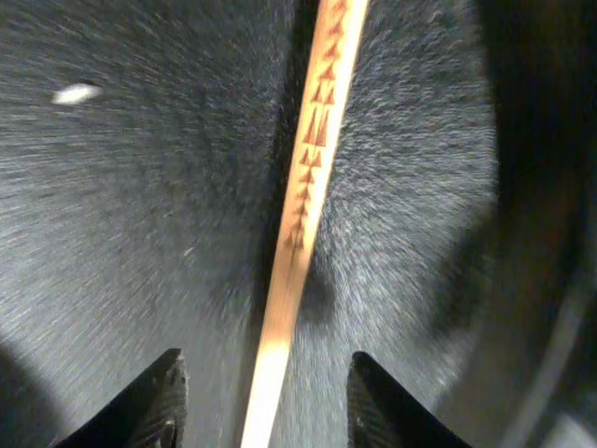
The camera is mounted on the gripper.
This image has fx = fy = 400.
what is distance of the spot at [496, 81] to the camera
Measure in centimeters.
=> ~8.6 centimeters
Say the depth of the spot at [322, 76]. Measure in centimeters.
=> ~8.0 centimeters
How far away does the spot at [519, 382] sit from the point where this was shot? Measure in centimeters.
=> ~11.4 centimeters
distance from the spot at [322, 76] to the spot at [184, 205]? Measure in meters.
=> ~0.041 meters
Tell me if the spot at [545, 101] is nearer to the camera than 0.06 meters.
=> no
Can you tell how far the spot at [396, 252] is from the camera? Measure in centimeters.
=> ~10.2 centimeters
